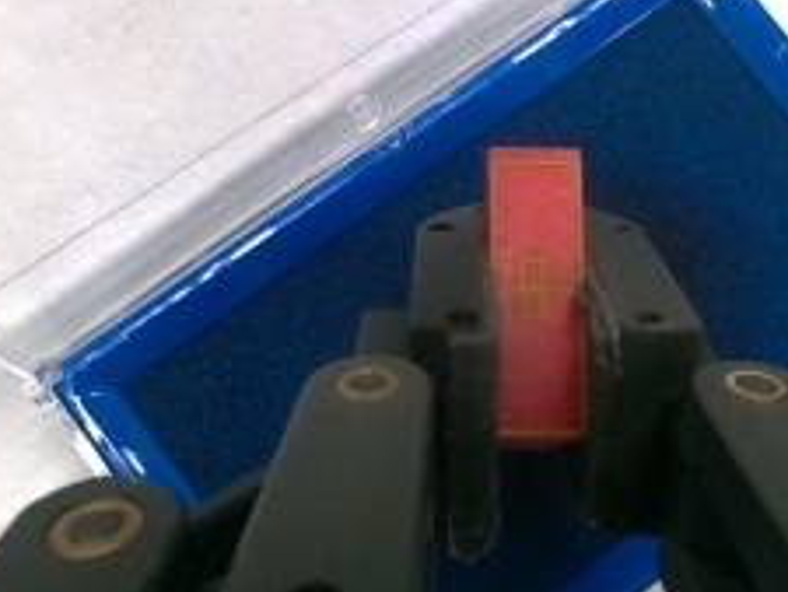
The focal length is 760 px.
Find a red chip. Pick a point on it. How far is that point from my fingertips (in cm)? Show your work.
Where the fingertips would meet: at (502, 314), depth ≈ 10.8 cm
Red chip: at (534, 296), depth ≈ 10.1 cm
Ahead = object depth − fingertip depth = 10.1 − 10.8 = -0.7 cm
Right of the fingertips ≈ 0.4 cm
Down from the fingertips ≈ -0.2 cm
Distance = √(ahead² + right² + down²) = √((-0.7)² + 0.4² + (-0.2)²) = 0.8 cm
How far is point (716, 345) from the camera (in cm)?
12.3
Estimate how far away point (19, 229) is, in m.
0.136
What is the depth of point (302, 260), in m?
0.123
